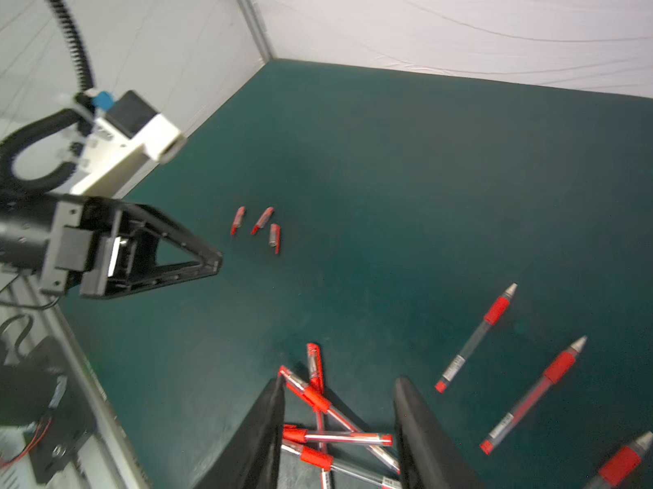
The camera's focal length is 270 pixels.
(1) Could you tell me how far apart the surface at column 215, row 384 and the surface at column 426, row 23 really are? Round it. Tell me briefly.
Solution: roughly 25 in
(2) Could you tell me how far apart the surface at column 175, row 137 and the surface at column 560, row 292 really are? Round it. Tell me briefly.
Solution: roughly 15 in
(3) Could you tell me how far apart the surface at column 637, row 361 and the surface at column 576, row 422 really are? Round it. Tell me briefly.
Solution: roughly 3 in
(4) What is the range offset of the surface at column 426, row 23 behind the surface at column 602, row 418? Round it. Tell me briefly.
Solution: 10 in farther.
